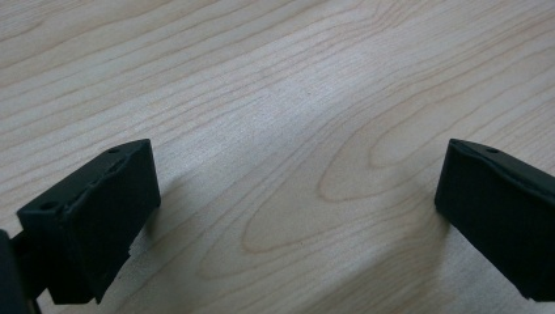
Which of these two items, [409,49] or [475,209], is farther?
[409,49]

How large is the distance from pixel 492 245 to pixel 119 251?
91 mm

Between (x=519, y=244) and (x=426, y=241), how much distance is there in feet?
0.12

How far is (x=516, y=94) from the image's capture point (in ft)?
0.39

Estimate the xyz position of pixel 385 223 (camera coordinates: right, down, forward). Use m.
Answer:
(0.037, 0.023, 0.098)

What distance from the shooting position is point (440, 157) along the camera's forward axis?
0.11 meters

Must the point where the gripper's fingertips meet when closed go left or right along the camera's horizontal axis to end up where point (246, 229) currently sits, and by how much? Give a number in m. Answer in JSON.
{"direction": "left", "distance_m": 0.020}

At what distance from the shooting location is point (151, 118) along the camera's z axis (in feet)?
0.37

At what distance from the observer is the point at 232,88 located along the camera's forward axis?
0.387ft

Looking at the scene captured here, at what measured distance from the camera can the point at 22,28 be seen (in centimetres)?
12.8

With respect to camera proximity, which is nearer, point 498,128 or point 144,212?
point 144,212

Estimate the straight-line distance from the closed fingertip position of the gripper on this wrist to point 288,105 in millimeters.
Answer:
24

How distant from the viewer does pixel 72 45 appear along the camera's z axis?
125 millimetres

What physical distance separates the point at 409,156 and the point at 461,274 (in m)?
0.04

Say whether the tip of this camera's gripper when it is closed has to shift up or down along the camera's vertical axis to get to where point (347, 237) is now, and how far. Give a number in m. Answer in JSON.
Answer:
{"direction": "down", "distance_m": 0.025}

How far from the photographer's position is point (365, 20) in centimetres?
13.4

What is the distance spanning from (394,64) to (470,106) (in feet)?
0.12

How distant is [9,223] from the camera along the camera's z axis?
9.6 cm

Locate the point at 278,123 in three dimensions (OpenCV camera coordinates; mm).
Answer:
(0, -13, 112)

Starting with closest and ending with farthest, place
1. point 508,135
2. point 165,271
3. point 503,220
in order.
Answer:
point 503,220 → point 165,271 → point 508,135

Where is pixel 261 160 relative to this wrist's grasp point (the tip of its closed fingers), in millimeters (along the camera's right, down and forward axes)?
(-16, -1, -6)

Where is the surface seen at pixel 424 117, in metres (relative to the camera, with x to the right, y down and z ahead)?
(0.059, -0.016, 0.114)

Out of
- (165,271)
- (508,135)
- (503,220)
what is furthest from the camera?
(508,135)

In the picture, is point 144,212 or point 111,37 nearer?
point 144,212

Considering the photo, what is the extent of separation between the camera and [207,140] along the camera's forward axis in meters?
0.11

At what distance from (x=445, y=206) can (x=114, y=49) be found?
145 millimetres

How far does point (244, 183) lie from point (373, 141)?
0.171 ft
